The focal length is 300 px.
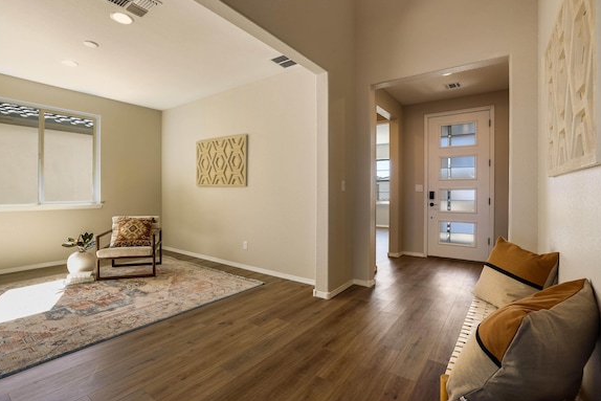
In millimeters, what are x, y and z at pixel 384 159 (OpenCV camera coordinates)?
(2678, -1302, 9438)

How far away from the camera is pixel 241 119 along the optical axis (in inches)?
180

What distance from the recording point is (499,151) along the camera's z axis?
15.3ft

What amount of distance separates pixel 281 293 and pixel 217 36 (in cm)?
289

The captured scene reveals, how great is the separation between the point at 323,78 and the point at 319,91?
14 centimetres

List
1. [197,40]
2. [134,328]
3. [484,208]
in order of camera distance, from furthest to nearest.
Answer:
[484,208], [197,40], [134,328]

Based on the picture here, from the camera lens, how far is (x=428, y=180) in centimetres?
527

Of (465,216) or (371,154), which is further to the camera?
(465,216)

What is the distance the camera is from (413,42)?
3.24 meters

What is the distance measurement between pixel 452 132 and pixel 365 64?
2.40 meters

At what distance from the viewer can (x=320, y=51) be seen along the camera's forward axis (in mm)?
2969

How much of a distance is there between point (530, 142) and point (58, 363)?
404 cm

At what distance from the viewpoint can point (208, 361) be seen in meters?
2.02

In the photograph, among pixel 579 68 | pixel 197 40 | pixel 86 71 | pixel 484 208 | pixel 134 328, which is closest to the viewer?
pixel 579 68

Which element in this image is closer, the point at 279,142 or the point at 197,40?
the point at 197,40

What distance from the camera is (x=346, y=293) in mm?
3393

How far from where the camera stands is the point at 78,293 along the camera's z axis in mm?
3332

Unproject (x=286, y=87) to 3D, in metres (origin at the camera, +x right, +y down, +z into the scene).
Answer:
(-0.19, -1.54, 3.99)

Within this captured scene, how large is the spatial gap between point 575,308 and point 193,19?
11.0 ft

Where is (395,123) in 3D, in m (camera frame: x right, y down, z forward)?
(1.69, -1.38, 5.29)

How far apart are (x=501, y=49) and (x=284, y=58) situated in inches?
87.4

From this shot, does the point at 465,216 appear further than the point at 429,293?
Yes

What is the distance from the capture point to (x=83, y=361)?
201 cm
